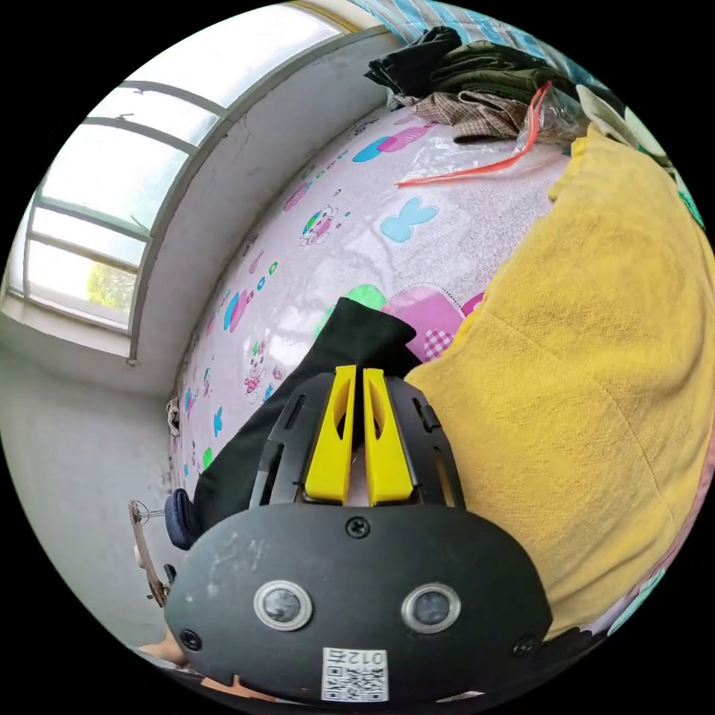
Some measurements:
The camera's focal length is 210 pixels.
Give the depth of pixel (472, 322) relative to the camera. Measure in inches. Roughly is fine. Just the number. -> 17
